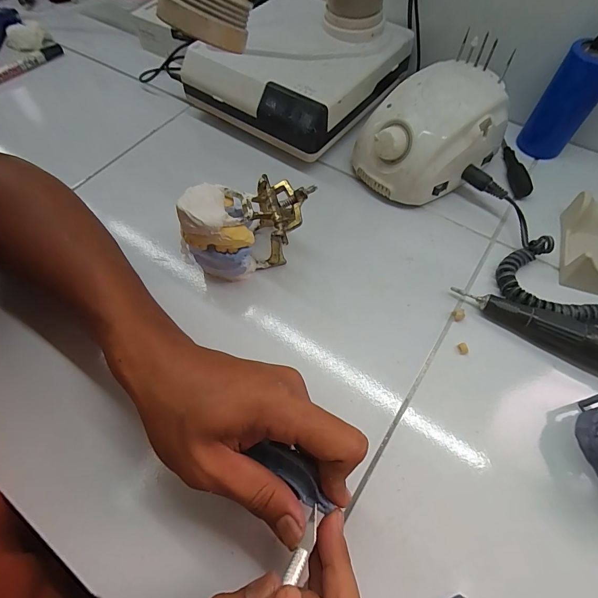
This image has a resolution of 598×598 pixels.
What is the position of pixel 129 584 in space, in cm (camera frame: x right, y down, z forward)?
(-10.5, 17.7, 21.6)

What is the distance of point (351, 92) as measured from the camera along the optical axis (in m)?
0.351

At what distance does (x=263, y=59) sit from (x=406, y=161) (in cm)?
18.9

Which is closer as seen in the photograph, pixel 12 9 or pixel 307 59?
pixel 307 59

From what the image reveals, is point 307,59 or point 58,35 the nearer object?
point 307,59

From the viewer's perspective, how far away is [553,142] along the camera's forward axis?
0.377 metres

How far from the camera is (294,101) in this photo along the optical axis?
0.342 meters

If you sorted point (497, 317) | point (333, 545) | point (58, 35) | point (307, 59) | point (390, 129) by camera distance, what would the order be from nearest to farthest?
point (333, 545), point (497, 317), point (390, 129), point (307, 59), point (58, 35)

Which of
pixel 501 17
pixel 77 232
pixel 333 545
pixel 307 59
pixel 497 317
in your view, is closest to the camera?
pixel 333 545

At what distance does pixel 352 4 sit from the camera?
337mm

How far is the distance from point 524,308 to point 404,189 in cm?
15.2

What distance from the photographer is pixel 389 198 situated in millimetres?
356

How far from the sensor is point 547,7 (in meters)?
0.429

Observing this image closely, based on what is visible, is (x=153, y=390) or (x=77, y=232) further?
(x=77, y=232)

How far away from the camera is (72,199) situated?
0.278 meters

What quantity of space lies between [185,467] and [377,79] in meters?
0.415

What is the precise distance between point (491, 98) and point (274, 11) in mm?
277

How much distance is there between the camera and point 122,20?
0.469 metres

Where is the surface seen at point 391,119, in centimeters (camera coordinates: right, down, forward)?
(8.7, -17.0, 32.5)

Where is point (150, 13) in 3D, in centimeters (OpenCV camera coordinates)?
(-18.3, -35.2, 42.6)

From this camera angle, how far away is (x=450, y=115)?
31.4 cm

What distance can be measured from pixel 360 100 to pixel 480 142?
0.441 feet

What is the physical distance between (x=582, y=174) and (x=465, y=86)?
185mm
